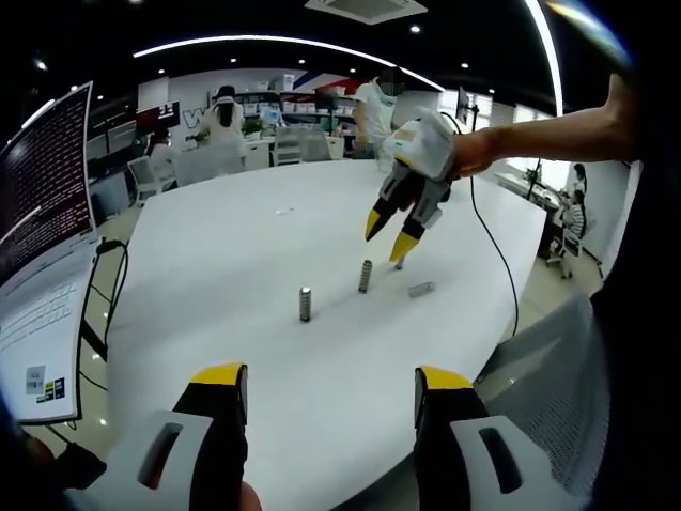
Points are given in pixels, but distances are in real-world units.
The distance of the point at (262, 77) from the point at (333, 460) is about 6.28 m.
The point at (349, 265) has a depth from the camera of 0.42 m.
Measured in 3D, the distance from the point at (349, 265) to the point at (277, 97) is 5.77 m.
The camera sees the point at (262, 77) at a depth of 4.03 m.
